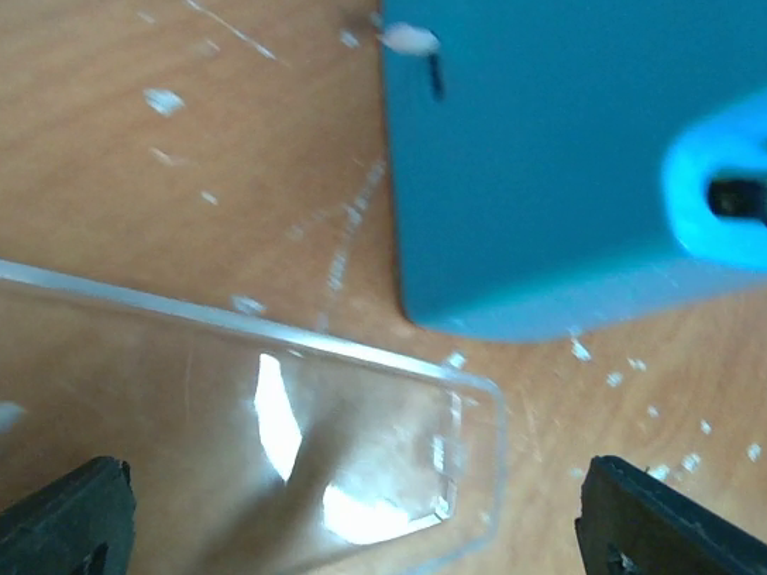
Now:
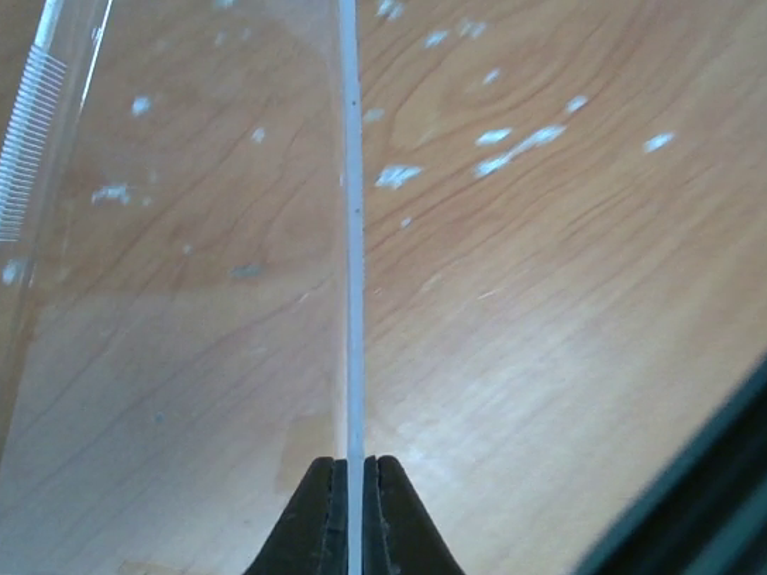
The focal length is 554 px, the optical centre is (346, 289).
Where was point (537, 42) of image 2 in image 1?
[678, 371]
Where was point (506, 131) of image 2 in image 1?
[666, 466]
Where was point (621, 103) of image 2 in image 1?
[729, 421]
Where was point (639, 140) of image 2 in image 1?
[742, 454]
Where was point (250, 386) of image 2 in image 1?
out of view
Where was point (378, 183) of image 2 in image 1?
hidden
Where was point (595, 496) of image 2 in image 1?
out of view
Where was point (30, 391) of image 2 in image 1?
out of view
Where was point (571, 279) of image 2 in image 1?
out of view
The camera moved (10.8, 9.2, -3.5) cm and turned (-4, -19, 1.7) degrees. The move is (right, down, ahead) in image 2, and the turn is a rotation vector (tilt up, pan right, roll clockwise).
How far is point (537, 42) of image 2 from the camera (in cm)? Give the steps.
Match in image 1: (678, 371)
Lens distortion: small
Corrected for the turn = (678, 371) rotated by (4, 19, -1.7) degrees = (1002, 336)
Disparity in x = 1002 - 537 = 465 px
Pixels from centre = 1002 - 346 = 656 px
Depth = (focal length · move right - pixels from centre · move ahead) / disparity = (554 · 10.8 - 656 · (-3.5)) / 465 = (5983.2 - (-2296)) / 465 = 8279.2 / 465 = 17.8 cm
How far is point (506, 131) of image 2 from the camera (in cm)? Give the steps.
Match in image 1: (666, 466)
Lens distortion: small
Corrected for the turn = (666, 466) rotated by (4, 19, -1.7) degrees = (977, 457)
Disparity in x = 977 - 506 = 471 px
Pixels from centre = 977 - 346 = 631 px
Depth = (focal length · move right - pixels from centre · move ahead) / disparity = (554 · 10.8 - 631 · (-3.5)) / 471 = (5983.2 - (-2208.5)) / 471 = 8191.7 / 471 = 17.4 cm
